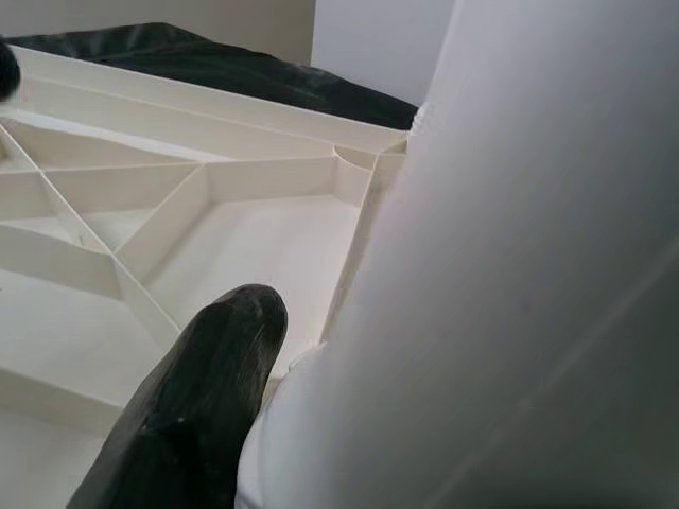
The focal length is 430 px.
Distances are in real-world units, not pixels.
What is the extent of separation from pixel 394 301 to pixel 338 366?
0.048ft

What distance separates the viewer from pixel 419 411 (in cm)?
6.0

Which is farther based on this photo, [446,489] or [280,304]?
[280,304]

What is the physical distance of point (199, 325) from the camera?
6.7cm

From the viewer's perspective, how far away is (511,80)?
0.064m

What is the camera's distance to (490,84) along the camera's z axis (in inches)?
2.38

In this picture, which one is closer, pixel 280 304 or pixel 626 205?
pixel 626 205

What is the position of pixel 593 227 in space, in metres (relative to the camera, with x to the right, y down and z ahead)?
(0.031, -0.003, 0.051)

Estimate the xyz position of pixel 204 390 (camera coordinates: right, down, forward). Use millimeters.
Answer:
(-19, 20, 60)

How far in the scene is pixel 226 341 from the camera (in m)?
0.068

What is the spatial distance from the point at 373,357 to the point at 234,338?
0.075 feet

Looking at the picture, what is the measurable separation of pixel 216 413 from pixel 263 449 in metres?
0.010

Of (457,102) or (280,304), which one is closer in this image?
(457,102)

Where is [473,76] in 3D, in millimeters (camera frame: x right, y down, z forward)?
(19, -25, 62)

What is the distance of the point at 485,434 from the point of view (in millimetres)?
58

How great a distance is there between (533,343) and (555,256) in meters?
0.012

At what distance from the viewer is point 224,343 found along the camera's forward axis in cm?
6.7

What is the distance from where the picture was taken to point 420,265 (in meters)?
0.064

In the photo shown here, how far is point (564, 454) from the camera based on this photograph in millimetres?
57

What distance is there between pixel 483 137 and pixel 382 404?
0.040m
